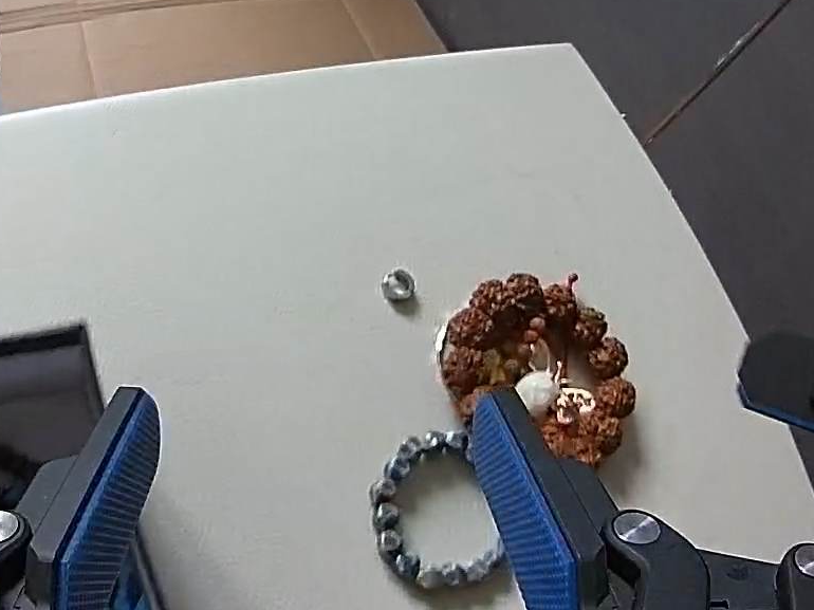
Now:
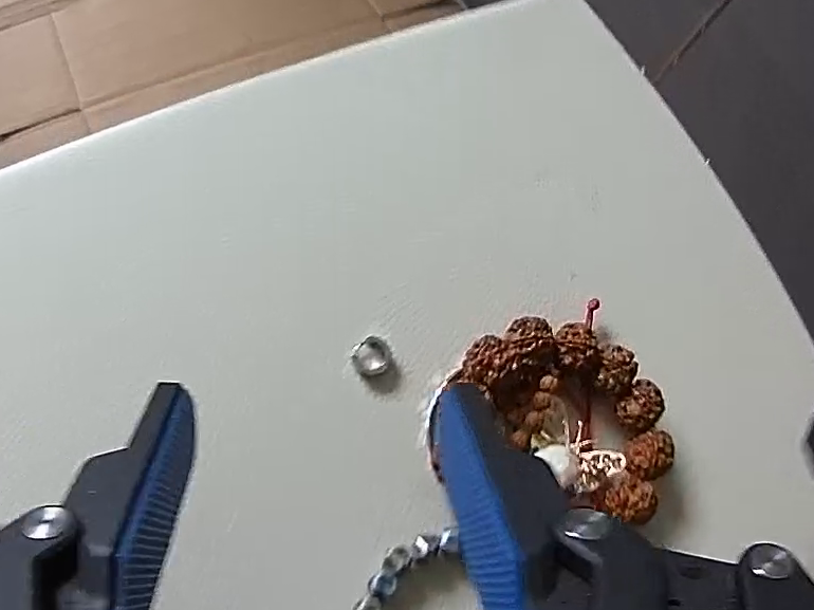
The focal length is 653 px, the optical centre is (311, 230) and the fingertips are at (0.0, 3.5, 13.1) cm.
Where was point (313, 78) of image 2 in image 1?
[339, 79]
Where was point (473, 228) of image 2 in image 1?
[480, 205]
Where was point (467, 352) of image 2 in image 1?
[475, 291]
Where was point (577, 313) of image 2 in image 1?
[560, 279]
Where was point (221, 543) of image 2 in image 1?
[249, 428]
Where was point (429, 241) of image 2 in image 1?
[446, 209]
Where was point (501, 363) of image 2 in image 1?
[502, 299]
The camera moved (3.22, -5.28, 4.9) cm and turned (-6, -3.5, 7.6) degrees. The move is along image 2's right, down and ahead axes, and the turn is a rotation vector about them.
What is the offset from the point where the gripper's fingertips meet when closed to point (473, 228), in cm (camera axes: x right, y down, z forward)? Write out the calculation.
Same point in image 1: (480, 205)
Lens distortion: small
Corrected for the turn = (480, 205) rotated by (6, 3.5, -7.6) degrees = (516, 109)
Disparity in y = 109 − 228 = -119 px
Pixels from centre = 109 − 230 = -121 px
Depth = (focal length × move down − pixels from centre × move ahead) ÷ disparity = (653 × (-5.28) − (-121) × 4.9) ÷ (-119) = (-3447.84 − (-592.9)) ÷ (-119) = -2854.94 ÷ (-119) = 24.0 cm
Right of the camera ≈ 6.1 cm
Down from the camera ≈ 0.0 cm
Offset = (right, down, depth) − fingertips = (6.1, 0.0, 24.0) − (0.0, 3.5, 13.1) = (6.1, -3.5, 10.9) cm
Between the fingers? no
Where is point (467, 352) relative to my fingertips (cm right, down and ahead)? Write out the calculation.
Same point in image 1: (475, 291)
Lens distortion: small
Corrected for the turn = (475, 291) rotated by (6, 3.5, -7.6) degrees = (520, 198)
Disparity in y = 198 − 352 = -154 px
Pixels from centre = 198 − 230 = -32 px
Depth = (focal length × move down − pixels from centre × move ahead) ÷ disparity = (653 × (-5.28) − (-32) × 4.9) ÷ (-154) = (-3447.84 − (-156.8)) ÷ (-154) = -3291.04 ÷ (-154) = 21.4 cm
Right of the camera ≈ 5.3 cm
Down from the camera ≈ 4.1 cm
Offset = (right, down, depth) − fingertips = (5.3, 4.1, 21.4) − (0.0, 3.5, 13.1) = (5.3, 0.6, 8.3) cm
Between the fingers? no
